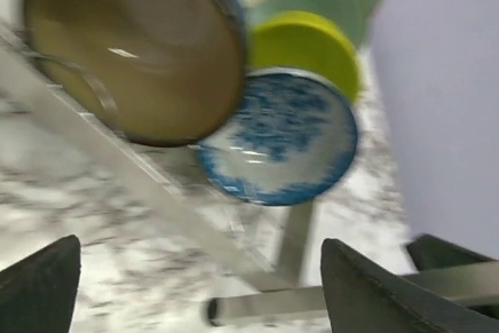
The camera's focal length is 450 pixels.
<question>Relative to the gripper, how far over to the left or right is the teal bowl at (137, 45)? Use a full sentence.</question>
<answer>The lateral offset of the teal bowl at (137, 45) from the gripper fingertips is 1.5 inches to the left.</answer>
